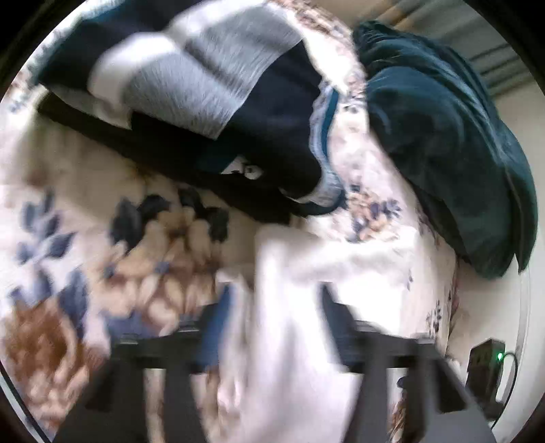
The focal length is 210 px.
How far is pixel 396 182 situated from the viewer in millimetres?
353

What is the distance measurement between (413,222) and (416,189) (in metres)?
0.082

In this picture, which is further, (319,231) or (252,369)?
(319,231)

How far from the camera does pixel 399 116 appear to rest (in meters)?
0.300

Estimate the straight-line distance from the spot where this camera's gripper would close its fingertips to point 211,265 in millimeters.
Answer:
66

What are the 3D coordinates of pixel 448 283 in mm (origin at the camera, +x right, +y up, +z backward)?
(528, -148, -450)

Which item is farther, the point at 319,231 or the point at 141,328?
the point at 319,231

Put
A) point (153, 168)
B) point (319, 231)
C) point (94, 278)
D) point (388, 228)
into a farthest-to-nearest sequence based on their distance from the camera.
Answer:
point (388, 228) → point (319, 231) → point (153, 168) → point (94, 278)

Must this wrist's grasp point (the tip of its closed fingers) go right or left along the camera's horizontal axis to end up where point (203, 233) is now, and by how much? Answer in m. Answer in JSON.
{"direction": "left", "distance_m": 0.059}

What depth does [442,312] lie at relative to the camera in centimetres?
40.5

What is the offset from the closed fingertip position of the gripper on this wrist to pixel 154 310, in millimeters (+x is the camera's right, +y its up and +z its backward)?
(-91, -24, -6)

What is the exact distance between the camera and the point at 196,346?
64mm

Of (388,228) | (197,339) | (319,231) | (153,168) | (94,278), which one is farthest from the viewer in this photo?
(388,228)

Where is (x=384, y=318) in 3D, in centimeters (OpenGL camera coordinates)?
(16.0, -12.1, -25.3)

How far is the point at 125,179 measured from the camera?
144 millimetres

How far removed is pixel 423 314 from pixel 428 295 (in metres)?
0.051

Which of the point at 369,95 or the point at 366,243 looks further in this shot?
the point at 369,95

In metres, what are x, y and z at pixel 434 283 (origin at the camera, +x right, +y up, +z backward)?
(0.398, -0.120, -0.390)

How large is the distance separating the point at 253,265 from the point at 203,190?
8.1 cm

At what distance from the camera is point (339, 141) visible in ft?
0.956

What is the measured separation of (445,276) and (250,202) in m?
0.593

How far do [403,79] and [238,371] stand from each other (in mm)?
593

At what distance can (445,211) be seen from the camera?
0.372m

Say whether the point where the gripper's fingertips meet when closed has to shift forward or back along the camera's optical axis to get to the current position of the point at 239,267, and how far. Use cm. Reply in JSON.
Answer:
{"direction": "forward", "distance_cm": 5.0}

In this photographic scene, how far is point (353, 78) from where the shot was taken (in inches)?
14.88

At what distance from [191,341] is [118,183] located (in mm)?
152

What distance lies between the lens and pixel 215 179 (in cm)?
16.7
